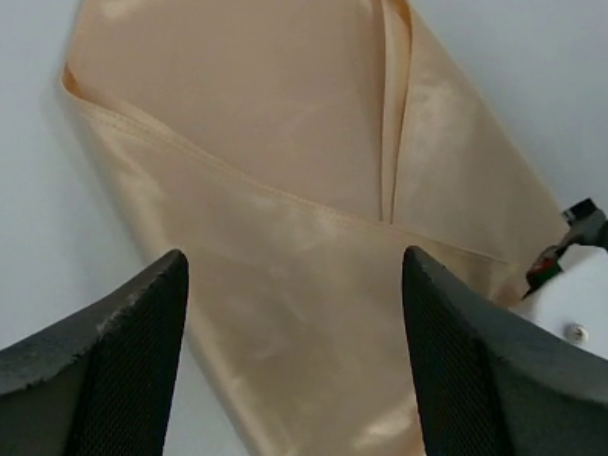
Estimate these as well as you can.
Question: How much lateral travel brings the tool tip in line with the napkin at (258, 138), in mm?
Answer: left by 18 millimetres

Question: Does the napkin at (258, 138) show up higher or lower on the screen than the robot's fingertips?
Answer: higher

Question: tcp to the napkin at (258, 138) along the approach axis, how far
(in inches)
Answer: 6.0 inches

